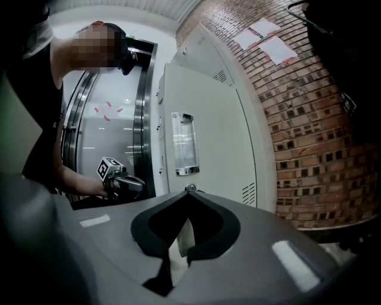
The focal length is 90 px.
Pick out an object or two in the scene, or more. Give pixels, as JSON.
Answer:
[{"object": "brick wall", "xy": [309, 118]}]

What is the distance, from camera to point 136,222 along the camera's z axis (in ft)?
0.15

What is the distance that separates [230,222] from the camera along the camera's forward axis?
5.0 cm
